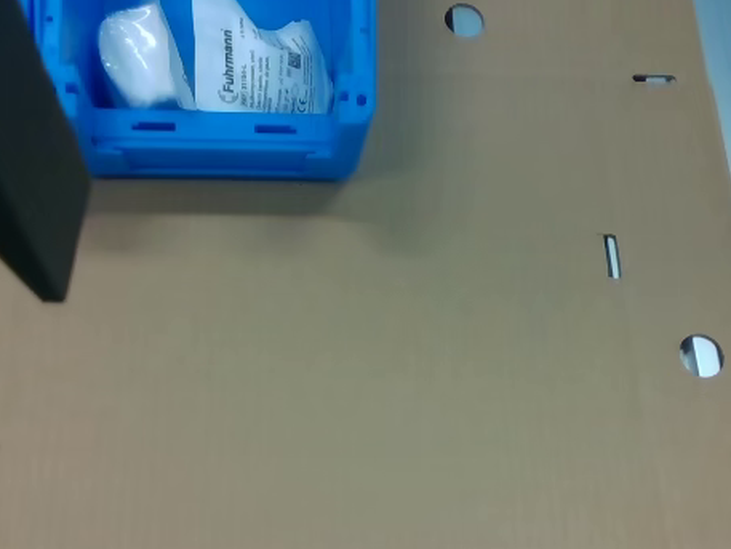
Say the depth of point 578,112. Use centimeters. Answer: The camera is separated from point 578,112 by 60.1 cm.
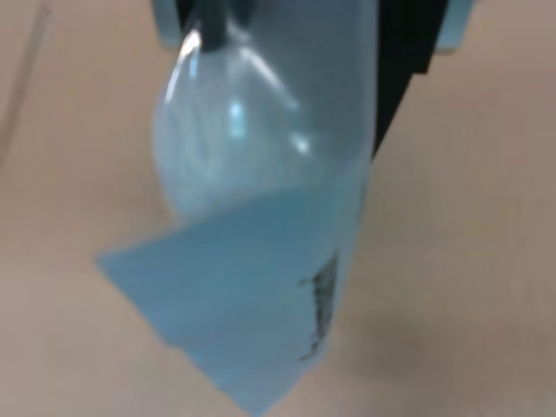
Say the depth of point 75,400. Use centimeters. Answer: The camera is separated from point 75,400 by 17.1 cm.
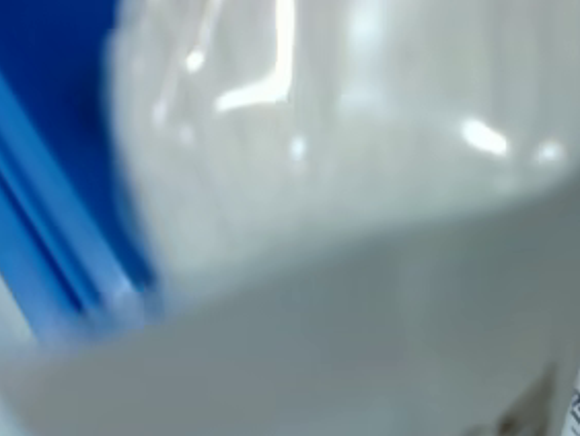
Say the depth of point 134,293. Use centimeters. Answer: The camera is separated from point 134,293 by 27.1 cm.
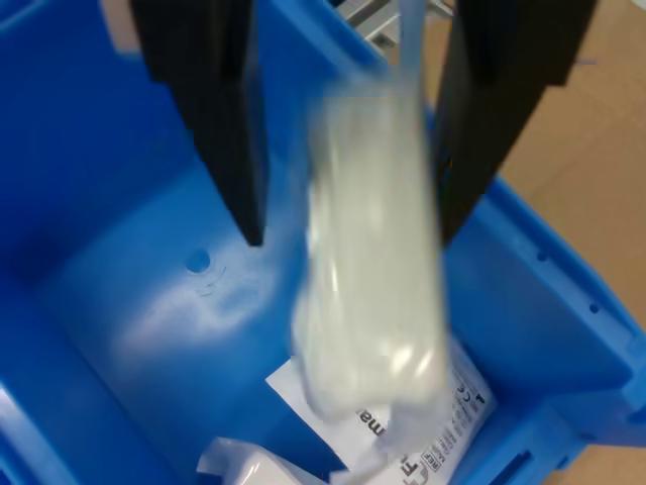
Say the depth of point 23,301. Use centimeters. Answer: The camera is separated from point 23,301 by 26.7 cm.
